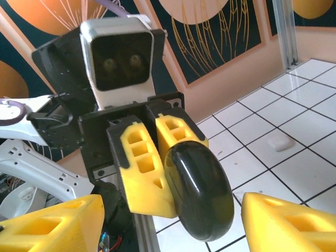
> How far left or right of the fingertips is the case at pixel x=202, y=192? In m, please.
0.013 m to the right
